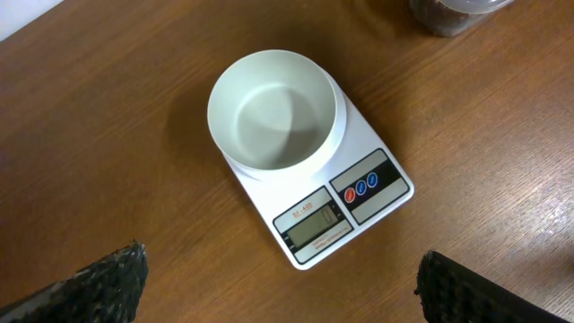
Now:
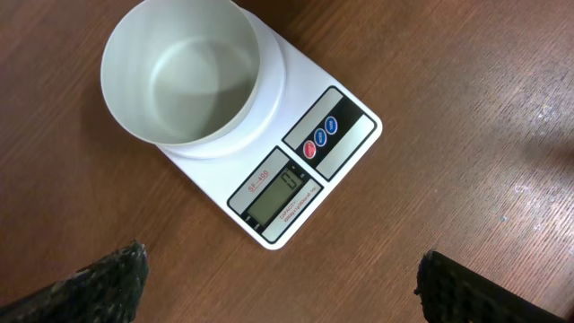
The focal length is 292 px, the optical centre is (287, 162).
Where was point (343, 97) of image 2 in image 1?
[387, 159]
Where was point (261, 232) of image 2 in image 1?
[294, 253]
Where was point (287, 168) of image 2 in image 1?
[328, 205]
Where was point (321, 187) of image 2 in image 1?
[352, 229]
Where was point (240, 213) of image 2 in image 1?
[281, 233]
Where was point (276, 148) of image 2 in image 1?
[323, 187]
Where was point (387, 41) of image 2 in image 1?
[434, 121]
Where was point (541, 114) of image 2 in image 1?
[553, 215]
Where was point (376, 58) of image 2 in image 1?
[421, 133]
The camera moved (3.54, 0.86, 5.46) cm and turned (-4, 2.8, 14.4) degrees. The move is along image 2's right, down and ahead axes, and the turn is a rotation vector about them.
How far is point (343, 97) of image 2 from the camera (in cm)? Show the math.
In image 1: (387, 159)
Lens distortion: small
Corrected for the turn = (387, 159) rotated by (4, -2.8, -14.4) degrees = (366, 116)
Parallax in x = 366 - 343 = 23 px
Pixels from centre = 366 - 287 = 79 px
Depth = (focal length · move right - pixels from centre · move ahead) / parallax = (292 · 3.54 - 79 · 5.46) / 23 = (1033.68 - 431.34) / 23 = 602.34 / 23 = 26.2 cm
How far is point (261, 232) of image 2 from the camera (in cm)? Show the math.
In image 1: (294, 253)
Lens distortion: small
Corrected for the turn = (294, 253) rotated by (4, -2.8, -14.4) degrees = (299, 228)
Parallax in x = 299 - 261 = 38 px
Pixels from centre = 299 - 287 = 12 px
Depth = (focal length · move right - pixels from centre · move ahead) / parallax = (292 · 3.54 - 12 · 5.46) / 38 = (1033.68 - 65.52) / 38 = 968.16 / 38 = 25.5 cm
